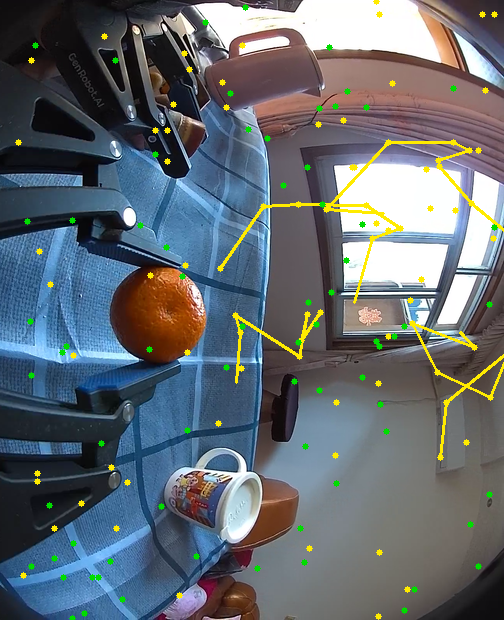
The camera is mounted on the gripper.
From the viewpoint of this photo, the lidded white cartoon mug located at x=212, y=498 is 7.6in away.
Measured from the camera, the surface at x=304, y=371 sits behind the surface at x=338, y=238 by 43.1in.
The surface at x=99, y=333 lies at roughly 6.6in from the camera.
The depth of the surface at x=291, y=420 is 73.7in.
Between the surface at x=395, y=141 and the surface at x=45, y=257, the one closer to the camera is the surface at x=45, y=257.
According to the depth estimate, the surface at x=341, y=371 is 90.8in from the camera.
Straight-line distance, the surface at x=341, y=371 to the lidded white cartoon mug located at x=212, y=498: 95.9in.
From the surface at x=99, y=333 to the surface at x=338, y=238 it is 59.0in.
